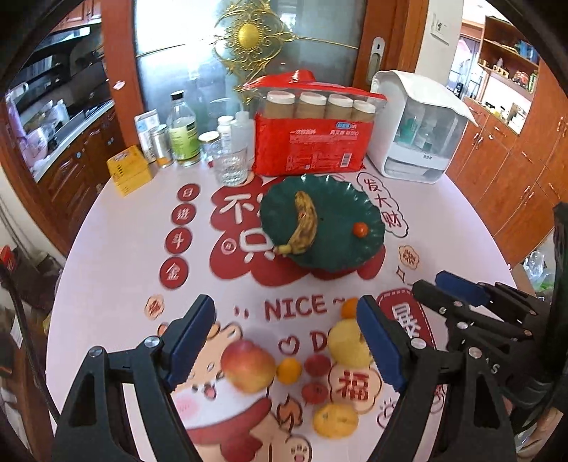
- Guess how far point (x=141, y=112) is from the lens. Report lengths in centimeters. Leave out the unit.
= 43.5
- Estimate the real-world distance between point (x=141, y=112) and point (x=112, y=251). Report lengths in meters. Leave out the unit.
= 0.393
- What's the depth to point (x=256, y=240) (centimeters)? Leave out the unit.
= 38.3
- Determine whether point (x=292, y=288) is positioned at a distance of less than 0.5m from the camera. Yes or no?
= Yes.
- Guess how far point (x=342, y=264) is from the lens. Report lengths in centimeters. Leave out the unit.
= 33.9
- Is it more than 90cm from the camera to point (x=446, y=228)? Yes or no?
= No.
